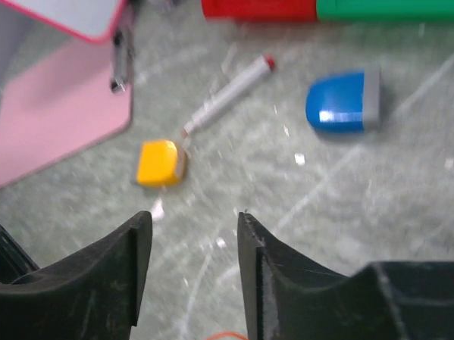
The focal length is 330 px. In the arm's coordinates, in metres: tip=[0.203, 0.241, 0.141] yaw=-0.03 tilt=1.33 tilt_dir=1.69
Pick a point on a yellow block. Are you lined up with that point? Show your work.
Yellow block: pixel (164, 157)
Where the gripper would land if lowered straight down: (283, 262)
Gap right in the image: about -0.099 m
Gap up in the image: about 0.103 m
Image right, in the arm's axes = (cos(yaw), sin(yaw)) = (cos(-0.03), sin(-0.03)) = (1.000, -0.030)
Image up, in the arm's axes = (-sin(yaw), cos(yaw)) = (0.030, 1.000)
Move = gap right * image right + gap up * image up = -0.099 * (1.000, -0.030) + 0.103 * (0.030, 1.000) = (-0.096, 0.106) m
Goal = tip + move = (0.203, 0.241) + (-0.096, 0.106) = (0.107, 0.347) m
Distance to move = sqrt((-0.096)^2 + 0.106^2) = 0.143 m
Lined up (within 0.02 m)? 0.143 >= 0.02, so no
